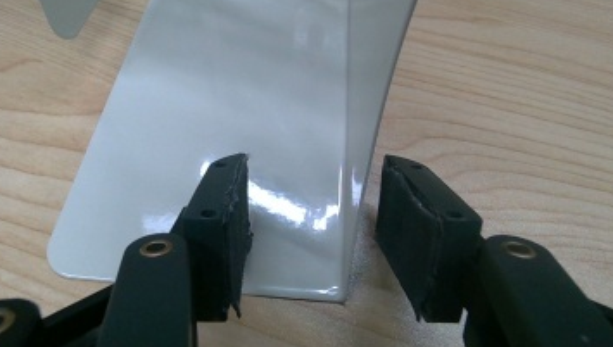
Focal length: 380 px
distance camera pixel (322, 113)
[cm]
Answer:
Roughly 13.3 centimeters.
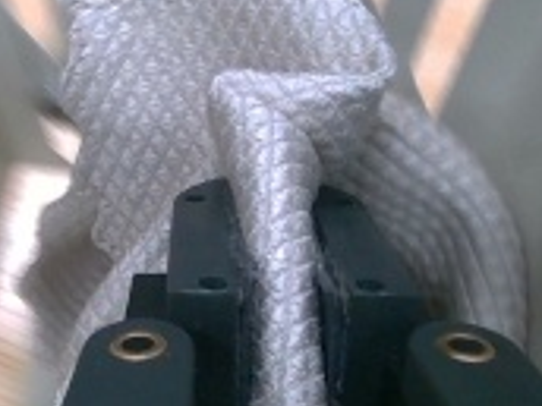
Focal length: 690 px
distance camera pixel (341, 294)
[cm]
Answer:
Roughly 7.7 centimeters.
